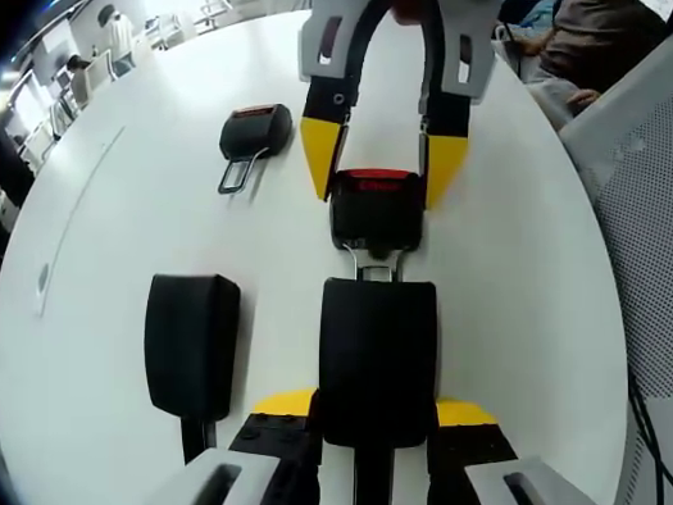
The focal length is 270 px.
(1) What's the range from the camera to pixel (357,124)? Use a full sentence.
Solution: Along the camera's viewing axis, pixel (357,124) is 20.0 centimetres out.
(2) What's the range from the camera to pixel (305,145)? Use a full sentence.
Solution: Along the camera's viewing axis, pixel (305,145) is 13.7 centimetres out.
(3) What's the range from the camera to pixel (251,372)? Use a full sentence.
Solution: Along the camera's viewing axis, pixel (251,372) is 12.7 centimetres out.
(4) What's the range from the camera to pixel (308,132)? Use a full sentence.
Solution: Along the camera's viewing axis, pixel (308,132) is 13.3 centimetres out.
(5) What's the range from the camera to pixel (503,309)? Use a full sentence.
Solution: Along the camera's viewing axis, pixel (503,309) is 12.8 centimetres out.
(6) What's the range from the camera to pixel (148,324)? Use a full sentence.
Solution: Along the camera's viewing axis, pixel (148,324) is 11.5 centimetres out.
